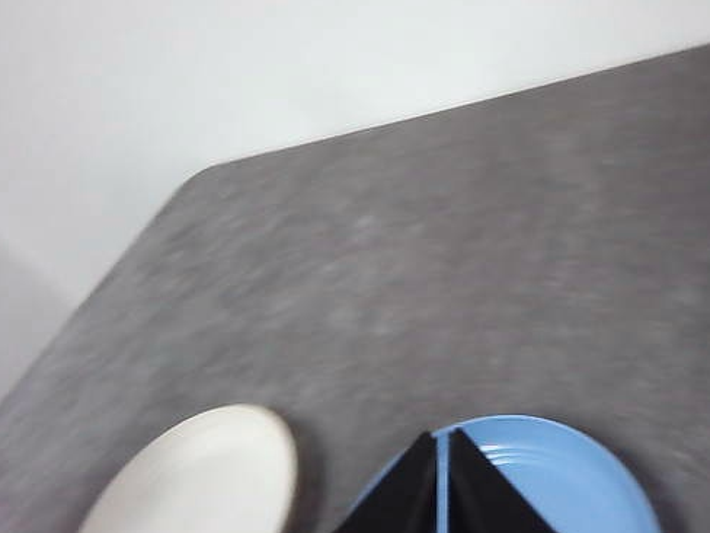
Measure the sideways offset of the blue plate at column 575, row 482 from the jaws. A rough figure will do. 8 cm right
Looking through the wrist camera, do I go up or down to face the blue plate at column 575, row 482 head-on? down
